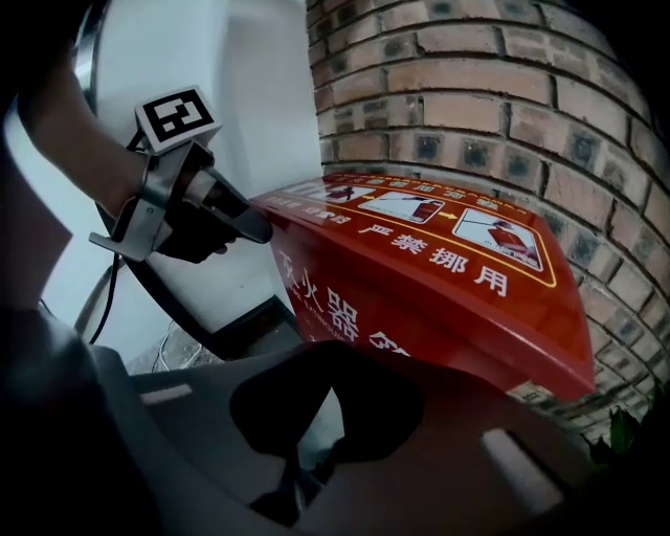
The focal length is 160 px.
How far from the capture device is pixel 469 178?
0.170m

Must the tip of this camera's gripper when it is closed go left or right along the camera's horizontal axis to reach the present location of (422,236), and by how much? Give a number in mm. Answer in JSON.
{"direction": "right", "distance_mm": 62}

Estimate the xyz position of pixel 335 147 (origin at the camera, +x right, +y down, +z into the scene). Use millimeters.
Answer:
(1, -264, 304)

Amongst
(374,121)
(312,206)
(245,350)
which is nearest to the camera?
(312,206)

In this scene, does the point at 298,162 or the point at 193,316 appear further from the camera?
the point at 193,316

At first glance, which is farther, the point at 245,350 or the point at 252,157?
the point at 245,350

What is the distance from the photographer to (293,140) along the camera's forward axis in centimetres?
29.1

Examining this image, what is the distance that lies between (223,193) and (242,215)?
29mm

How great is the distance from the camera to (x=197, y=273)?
41.3 cm

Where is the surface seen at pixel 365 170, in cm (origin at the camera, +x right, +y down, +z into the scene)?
(6.2, -19.3, 28.8)

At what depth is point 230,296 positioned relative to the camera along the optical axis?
528mm

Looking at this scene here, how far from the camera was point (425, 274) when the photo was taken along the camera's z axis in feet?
0.227

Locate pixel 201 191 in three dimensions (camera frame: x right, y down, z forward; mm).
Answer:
(-124, -69, 112)

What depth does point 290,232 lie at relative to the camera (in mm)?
147

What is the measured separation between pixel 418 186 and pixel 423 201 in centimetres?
4.4

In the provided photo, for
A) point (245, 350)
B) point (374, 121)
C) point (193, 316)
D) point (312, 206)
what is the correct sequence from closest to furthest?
1. point (312, 206)
2. point (374, 121)
3. point (193, 316)
4. point (245, 350)

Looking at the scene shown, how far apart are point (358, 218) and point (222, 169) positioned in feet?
1.459

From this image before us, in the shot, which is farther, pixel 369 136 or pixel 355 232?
pixel 369 136

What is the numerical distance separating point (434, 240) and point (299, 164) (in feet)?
1.178

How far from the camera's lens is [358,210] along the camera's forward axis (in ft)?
0.439

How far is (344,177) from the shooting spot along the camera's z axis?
246 millimetres

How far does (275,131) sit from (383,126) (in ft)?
0.709

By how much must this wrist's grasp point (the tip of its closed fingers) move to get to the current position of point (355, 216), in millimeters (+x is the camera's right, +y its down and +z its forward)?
(24, -94, 22)

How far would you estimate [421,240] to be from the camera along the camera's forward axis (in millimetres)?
87

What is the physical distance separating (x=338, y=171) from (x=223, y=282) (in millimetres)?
511

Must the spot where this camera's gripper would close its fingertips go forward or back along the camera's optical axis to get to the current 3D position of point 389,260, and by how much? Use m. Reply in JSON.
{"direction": "back", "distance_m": 0.028}

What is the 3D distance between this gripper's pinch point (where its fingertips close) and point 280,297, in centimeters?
57.8
